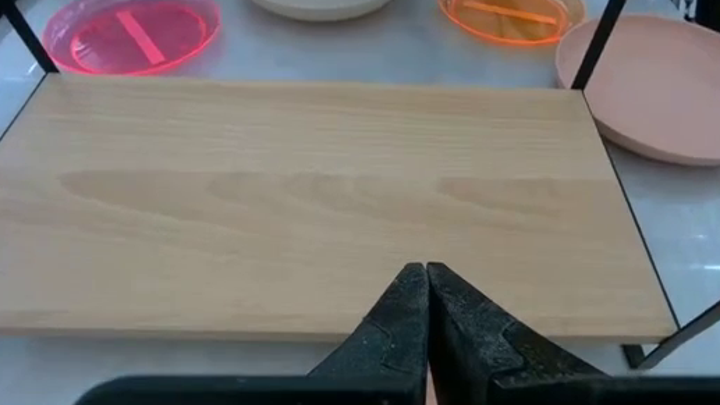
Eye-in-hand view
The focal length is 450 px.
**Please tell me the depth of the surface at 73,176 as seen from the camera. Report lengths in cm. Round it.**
approx. 29 cm

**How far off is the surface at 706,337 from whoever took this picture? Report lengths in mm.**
approx. 265 mm

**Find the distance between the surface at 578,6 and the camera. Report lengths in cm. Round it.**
approx. 49 cm

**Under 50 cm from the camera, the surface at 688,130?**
yes

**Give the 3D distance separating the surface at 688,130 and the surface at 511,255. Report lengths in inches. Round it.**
approx. 9 in

